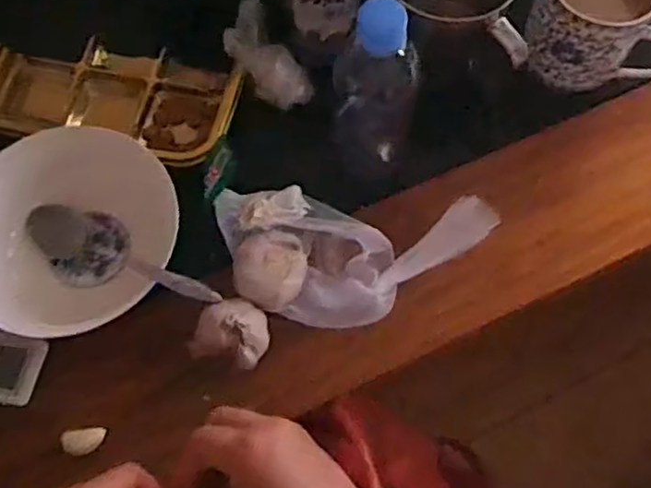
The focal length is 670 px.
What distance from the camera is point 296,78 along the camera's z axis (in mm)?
546

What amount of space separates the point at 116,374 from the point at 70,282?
0.263 ft

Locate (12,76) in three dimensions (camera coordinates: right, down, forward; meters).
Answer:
(-0.273, -0.148, 0.586)

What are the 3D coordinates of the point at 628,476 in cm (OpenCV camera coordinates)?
(35.1, 26.6, 80.0)

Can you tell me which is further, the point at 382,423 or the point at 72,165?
the point at 382,423

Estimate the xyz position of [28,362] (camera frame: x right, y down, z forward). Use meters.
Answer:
(-0.215, 0.084, 0.505)

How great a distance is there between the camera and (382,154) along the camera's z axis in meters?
0.56

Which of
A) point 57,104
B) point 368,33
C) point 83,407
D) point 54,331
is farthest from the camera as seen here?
point 57,104

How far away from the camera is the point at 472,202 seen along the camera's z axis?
51.4 cm

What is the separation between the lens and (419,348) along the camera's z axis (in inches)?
21.05

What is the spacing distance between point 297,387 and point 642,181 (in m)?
0.34

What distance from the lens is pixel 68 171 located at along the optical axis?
1.786 feet

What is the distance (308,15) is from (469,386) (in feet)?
1.93

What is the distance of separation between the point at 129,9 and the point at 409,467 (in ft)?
2.09

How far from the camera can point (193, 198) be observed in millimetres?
551

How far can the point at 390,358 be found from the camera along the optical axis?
533 mm

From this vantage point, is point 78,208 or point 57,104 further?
point 57,104

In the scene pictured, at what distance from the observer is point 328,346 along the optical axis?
533 mm

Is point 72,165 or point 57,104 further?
point 57,104

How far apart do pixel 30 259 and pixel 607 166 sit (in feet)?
1.58

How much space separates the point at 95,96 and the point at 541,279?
41.7cm

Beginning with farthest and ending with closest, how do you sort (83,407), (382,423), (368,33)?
(382,423)
(83,407)
(368,33)

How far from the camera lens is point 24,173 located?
52.4cm
